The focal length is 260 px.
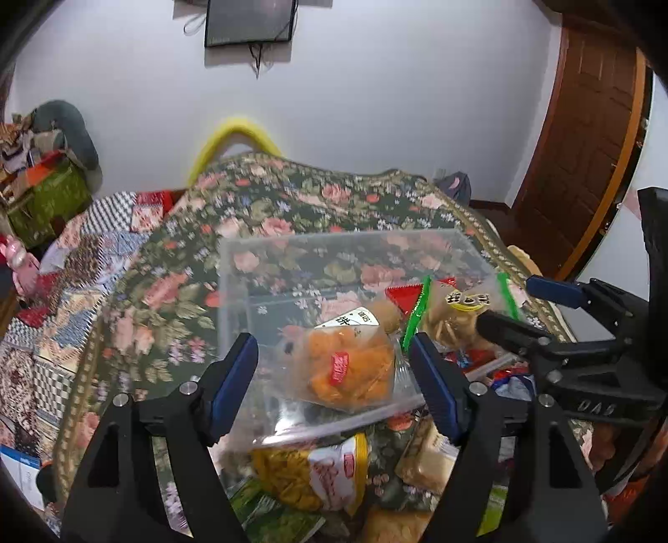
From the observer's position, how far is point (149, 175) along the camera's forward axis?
109.6 centimetres

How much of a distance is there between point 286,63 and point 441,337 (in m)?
1.296

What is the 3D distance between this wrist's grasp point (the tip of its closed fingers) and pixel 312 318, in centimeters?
12.4

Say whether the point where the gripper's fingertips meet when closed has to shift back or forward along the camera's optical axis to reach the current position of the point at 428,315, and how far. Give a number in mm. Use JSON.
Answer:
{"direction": "forward", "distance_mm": 81}

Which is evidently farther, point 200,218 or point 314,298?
point 200,218

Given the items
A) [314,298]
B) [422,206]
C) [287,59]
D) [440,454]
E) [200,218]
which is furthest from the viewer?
[287,59]

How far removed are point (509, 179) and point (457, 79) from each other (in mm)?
1038

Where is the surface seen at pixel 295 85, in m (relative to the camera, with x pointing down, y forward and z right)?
(-0.900, 1.000, -0.185)

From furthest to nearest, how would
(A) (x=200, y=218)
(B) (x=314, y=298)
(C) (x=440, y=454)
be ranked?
1. (A) (x=200, y=218)
2. (B) (x=314, y=298)
3. (C) (x=440, y=454)

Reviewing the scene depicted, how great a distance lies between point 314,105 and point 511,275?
1186mm

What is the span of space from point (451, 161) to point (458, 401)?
5.863 ft

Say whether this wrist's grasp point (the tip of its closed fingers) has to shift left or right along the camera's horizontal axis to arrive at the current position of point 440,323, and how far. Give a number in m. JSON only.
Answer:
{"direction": "right", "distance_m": 0.091}

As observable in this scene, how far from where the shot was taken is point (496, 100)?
3.865ft

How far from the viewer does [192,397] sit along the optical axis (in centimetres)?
6.7

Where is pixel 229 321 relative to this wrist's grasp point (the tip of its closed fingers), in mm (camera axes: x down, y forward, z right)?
(0, 32, -70)

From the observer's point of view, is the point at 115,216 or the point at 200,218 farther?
the point at 115,216

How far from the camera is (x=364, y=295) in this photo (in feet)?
0.922

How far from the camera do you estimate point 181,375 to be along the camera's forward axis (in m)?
0.185

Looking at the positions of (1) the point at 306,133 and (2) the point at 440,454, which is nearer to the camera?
(2) the point at 440,454

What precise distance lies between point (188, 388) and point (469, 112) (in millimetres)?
1819

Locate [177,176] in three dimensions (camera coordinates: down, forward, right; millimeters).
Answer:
(-516, 1150, -855)

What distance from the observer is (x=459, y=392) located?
0.235 ft

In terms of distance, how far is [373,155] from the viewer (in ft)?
4.482

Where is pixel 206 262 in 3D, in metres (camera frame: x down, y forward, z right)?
(-0.011, 0.289, -0.156)

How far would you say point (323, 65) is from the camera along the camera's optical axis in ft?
3.124

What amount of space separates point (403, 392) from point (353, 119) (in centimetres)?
134.8

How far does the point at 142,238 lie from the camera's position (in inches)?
24.48
